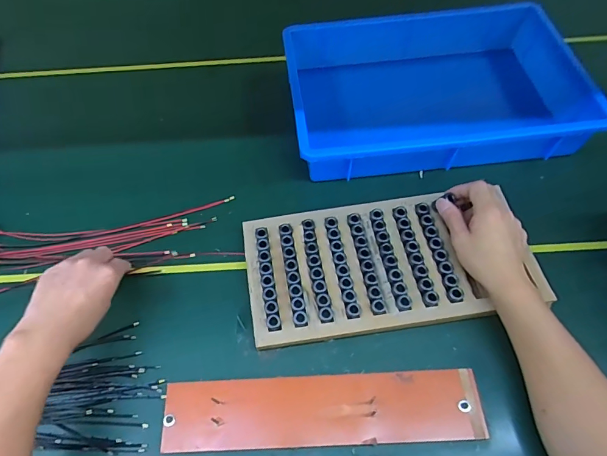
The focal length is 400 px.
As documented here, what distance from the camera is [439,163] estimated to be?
573 mm

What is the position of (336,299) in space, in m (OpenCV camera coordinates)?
(0.039, 0.086, 0.478)

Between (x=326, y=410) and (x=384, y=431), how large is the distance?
63 millimetres

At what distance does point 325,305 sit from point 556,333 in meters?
0.239

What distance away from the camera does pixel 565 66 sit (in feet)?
1.934

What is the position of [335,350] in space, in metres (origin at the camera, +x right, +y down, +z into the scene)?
(0.037, 0.146, 0.473)

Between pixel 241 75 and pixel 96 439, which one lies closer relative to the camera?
pixel 96 439

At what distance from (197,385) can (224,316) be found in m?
0.087

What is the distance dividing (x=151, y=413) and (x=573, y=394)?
438mm

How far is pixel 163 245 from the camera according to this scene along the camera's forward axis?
54.7 centimetres

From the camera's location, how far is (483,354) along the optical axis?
45.6cm

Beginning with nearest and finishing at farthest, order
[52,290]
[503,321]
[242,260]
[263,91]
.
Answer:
1. [52,290]
2. [503,321]
3. [242,260]
4. [263,91]

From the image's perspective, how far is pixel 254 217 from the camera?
57.1cm

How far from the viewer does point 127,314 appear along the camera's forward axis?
495 mm

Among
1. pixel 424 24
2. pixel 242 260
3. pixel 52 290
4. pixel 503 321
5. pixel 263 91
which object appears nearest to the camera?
pixel 52 290

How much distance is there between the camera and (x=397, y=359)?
468mm

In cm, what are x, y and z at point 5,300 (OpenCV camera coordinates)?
(-38.5, 9.4, 49.9)

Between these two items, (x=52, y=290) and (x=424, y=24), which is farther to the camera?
(x=424, y=24)

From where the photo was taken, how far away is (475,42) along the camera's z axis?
26.75 inches

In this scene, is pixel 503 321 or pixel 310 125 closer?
pixel 503 321

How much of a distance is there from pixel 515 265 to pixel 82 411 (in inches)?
20.08

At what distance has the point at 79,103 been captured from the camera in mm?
720

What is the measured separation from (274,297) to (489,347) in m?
0.252
